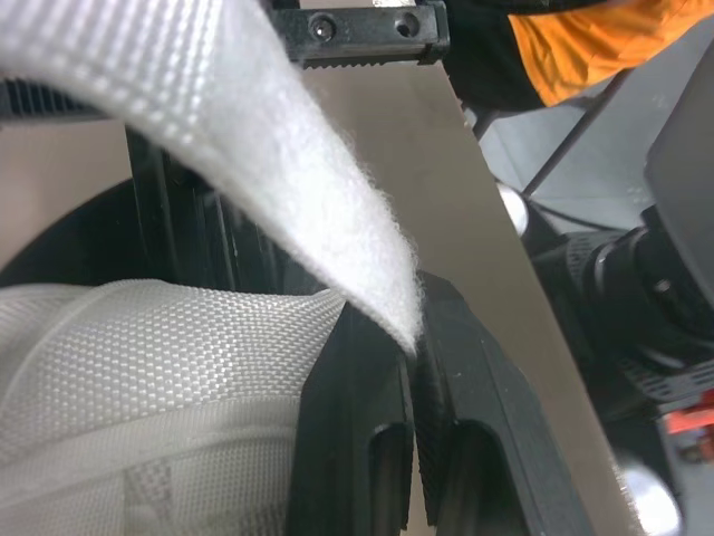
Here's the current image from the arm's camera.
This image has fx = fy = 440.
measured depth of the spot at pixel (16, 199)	135 millimeters
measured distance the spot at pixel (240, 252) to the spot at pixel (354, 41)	52 millimeters
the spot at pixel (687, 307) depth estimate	252 millimeters
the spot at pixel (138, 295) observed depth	87 millimeters
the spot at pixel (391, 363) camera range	66 millimeters
